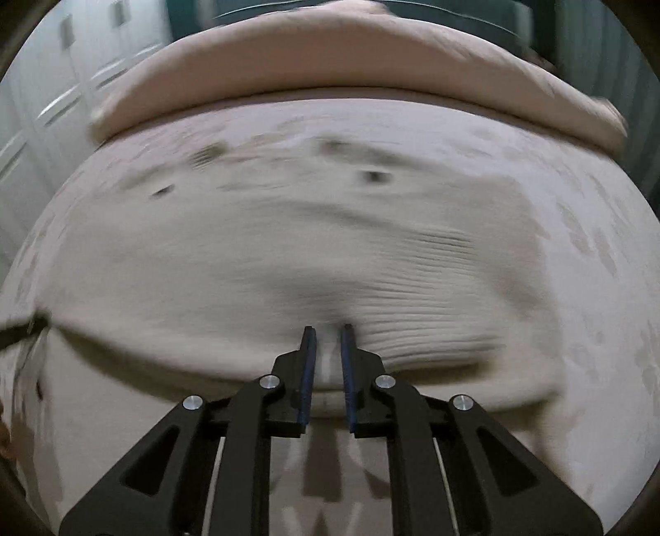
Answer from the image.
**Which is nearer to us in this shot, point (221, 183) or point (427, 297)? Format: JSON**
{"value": "point (427, 297)"}

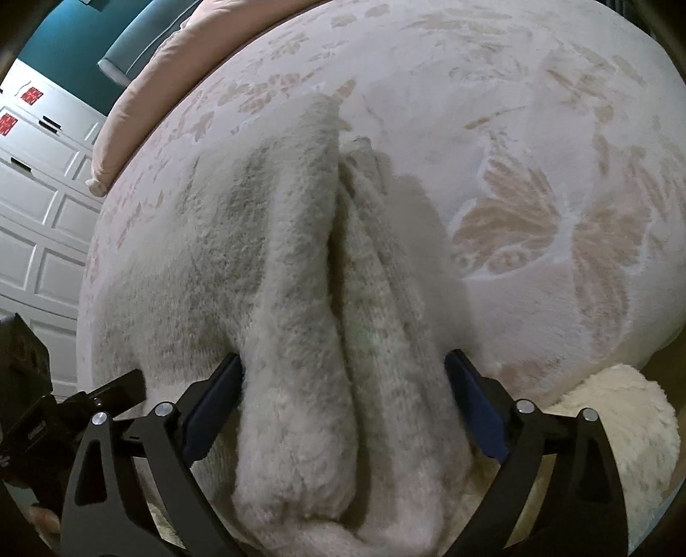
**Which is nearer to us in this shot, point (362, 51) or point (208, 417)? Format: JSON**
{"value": "point (208, 417)"}

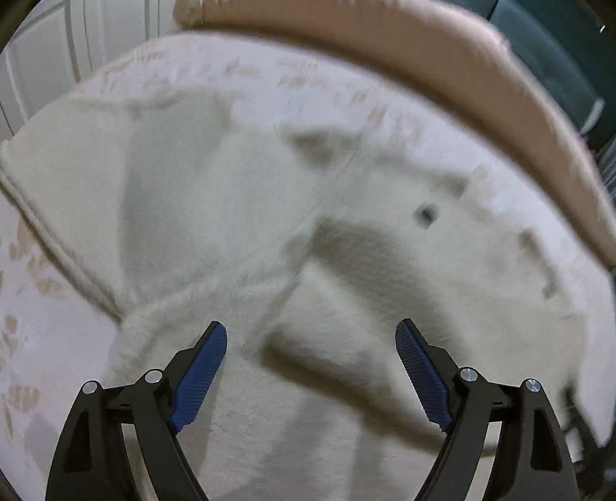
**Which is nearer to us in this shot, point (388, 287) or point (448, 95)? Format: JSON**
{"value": "point (388, 287)"}

